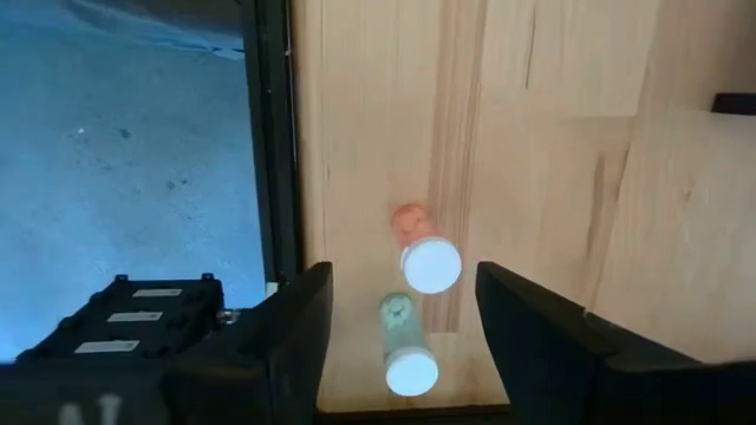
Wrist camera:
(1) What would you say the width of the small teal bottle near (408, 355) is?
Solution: 0.02 m.
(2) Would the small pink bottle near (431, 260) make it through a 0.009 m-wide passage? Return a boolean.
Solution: False
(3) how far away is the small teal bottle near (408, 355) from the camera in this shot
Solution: 0.19 m.
